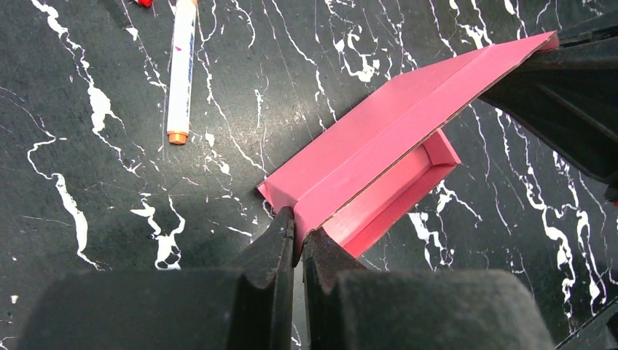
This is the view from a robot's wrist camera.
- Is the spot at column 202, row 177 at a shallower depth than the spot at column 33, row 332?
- no
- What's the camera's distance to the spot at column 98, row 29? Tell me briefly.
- About 19.4 centimetres.
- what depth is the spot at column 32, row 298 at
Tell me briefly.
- I'd say 17.9 centimetres.
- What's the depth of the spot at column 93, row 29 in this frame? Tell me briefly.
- It's about 19.3 centimetres away.
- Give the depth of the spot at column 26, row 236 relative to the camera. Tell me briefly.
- It's 17.9 centimetres away.
